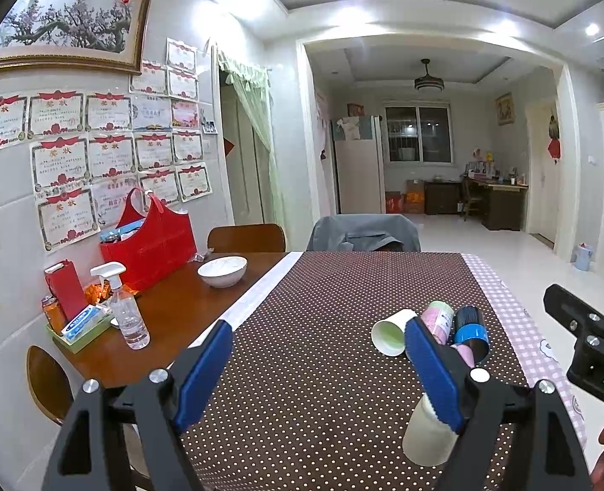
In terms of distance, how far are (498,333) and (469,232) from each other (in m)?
3.541

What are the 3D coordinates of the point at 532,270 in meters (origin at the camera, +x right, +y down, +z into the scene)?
(2.398, 0.239, 1.920)

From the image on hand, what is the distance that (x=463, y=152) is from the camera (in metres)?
4.243

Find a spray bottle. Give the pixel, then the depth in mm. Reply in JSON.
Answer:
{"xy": [126, 308], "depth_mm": 502}

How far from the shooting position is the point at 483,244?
2.772 m

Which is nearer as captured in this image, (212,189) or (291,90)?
(212,189)

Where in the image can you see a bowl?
(223, 270)

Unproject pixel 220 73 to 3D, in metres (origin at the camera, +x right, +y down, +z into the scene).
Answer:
(-0.649, -1.326, 1.626)

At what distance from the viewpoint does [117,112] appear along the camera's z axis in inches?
32.89

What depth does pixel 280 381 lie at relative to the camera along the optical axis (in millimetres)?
409

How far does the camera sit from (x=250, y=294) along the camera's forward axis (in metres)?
0.739

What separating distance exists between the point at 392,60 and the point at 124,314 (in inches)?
172.00

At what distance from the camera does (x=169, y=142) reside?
3.958 ft

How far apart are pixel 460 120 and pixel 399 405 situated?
5.520 metres

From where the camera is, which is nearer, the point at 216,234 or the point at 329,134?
the point at 216,234

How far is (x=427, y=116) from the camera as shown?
169.59 inches

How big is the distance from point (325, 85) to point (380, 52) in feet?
3.377

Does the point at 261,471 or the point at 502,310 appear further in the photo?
the point at 502,310

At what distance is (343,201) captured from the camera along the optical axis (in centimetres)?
411.5

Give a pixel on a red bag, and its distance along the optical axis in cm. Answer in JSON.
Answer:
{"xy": [149, 245], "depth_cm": 88.5}
